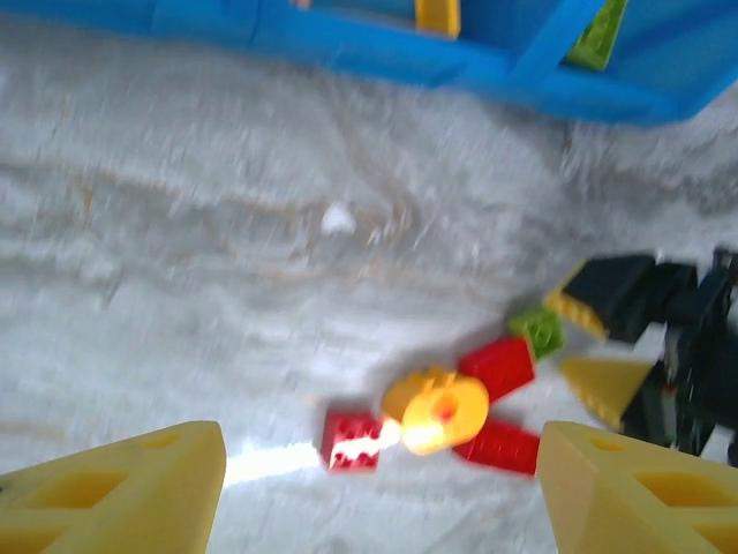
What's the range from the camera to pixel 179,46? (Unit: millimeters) 239mm
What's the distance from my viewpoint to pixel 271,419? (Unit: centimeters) 27.0cm
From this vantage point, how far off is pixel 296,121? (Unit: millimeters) 266mm
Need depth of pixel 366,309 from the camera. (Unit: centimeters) 29.0cm
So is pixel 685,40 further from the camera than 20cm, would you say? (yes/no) yes
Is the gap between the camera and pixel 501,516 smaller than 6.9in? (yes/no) no
